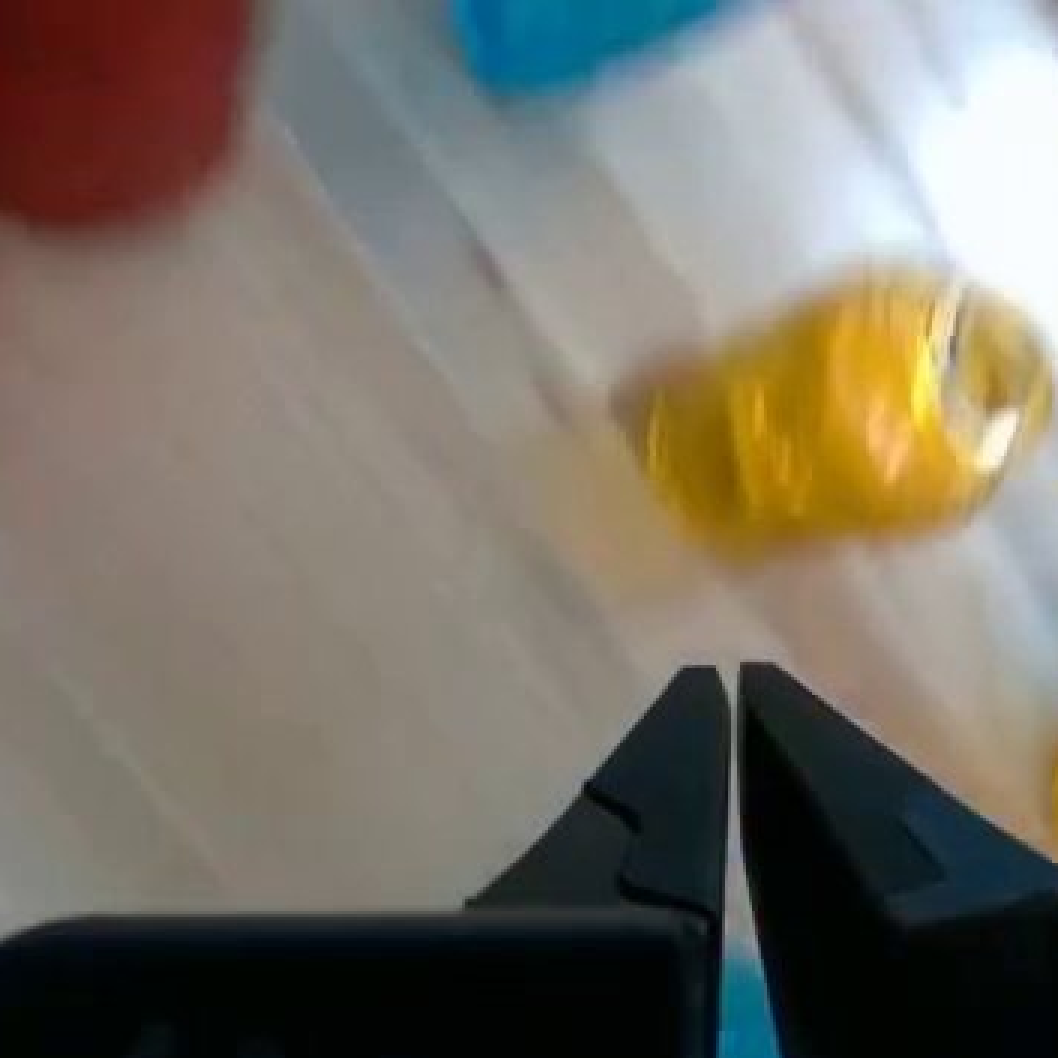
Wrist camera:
If this image were shown on a transparent display and viewed from its back, is the ribbed red vase at 70,91 to the left or right of the yellow vase at 843,433?
right
If I tell someone to run a cable straight from the camera to one object, which needs less cable, the yellow vase at 843,433 or the ribbed red vase at 70,91?
the ribbed red vase
Would sliding the yellow vase at 843,433 leftward in the image start closing the horizontal gap to the ribbed red vase at 70,91?
yes
A helper must lay a rope straight from the camera to one object. Which requires the shortest rope, the ribbed red vase at 70,91 or the yellow vase at 843,433?
the ribbed red vase
